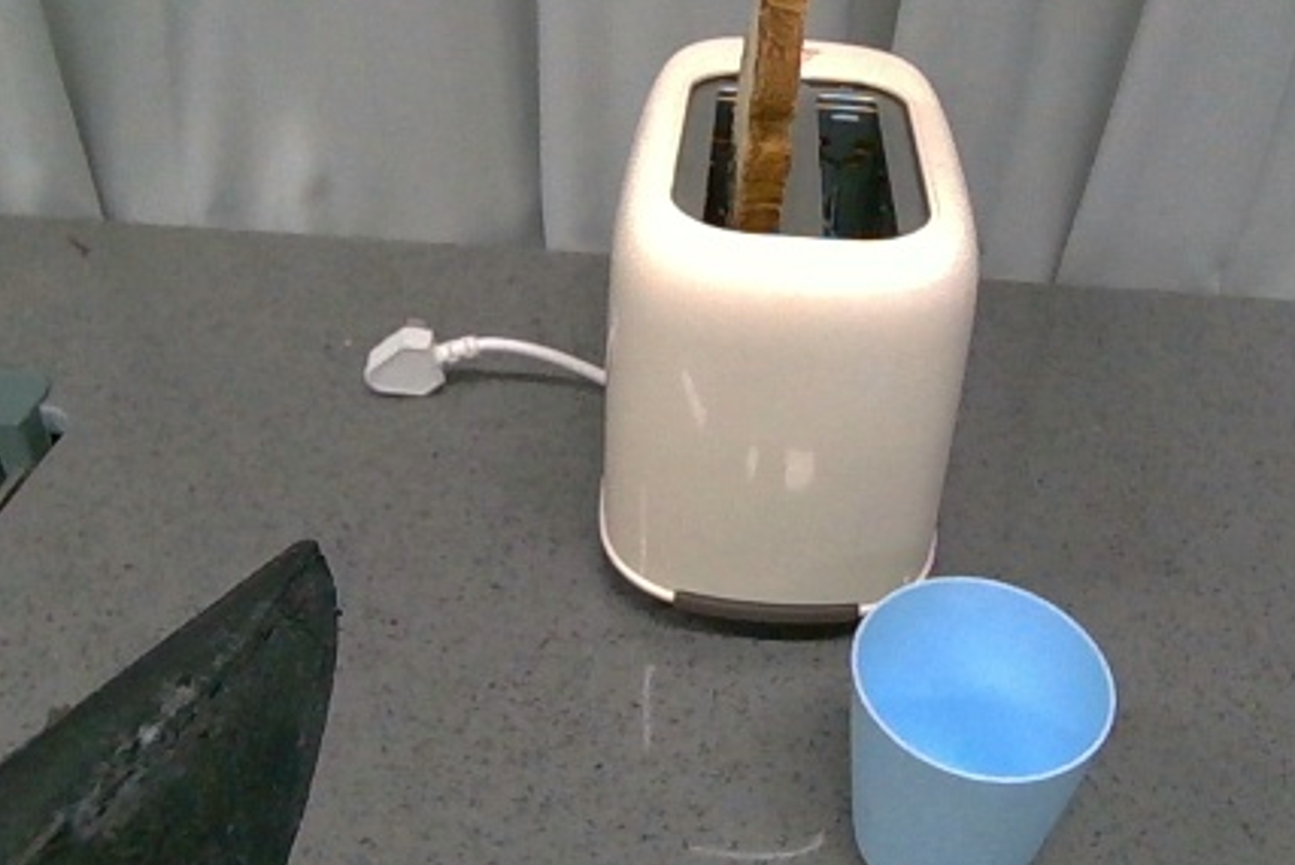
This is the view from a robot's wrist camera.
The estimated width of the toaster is 12.3 cm.
